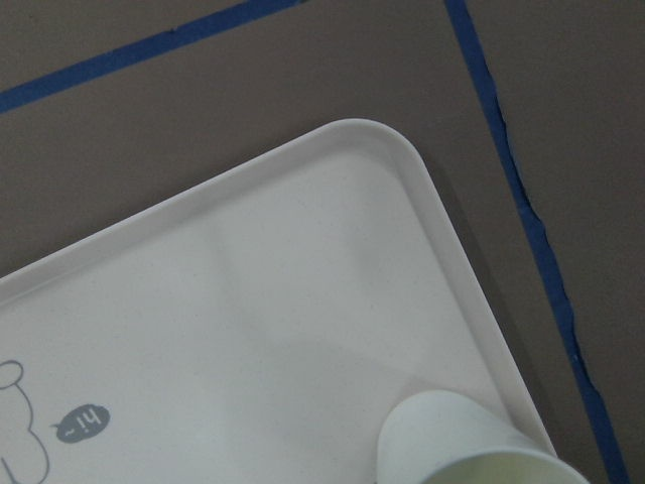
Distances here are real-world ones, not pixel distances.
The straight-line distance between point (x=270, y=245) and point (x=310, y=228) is 0.021 m.
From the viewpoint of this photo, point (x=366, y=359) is 0.231 m away.
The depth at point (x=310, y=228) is 0.229 m.
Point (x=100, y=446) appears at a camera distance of 0.231 m.
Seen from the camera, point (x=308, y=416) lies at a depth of 0.232 m.
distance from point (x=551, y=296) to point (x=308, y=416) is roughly 0.134 m
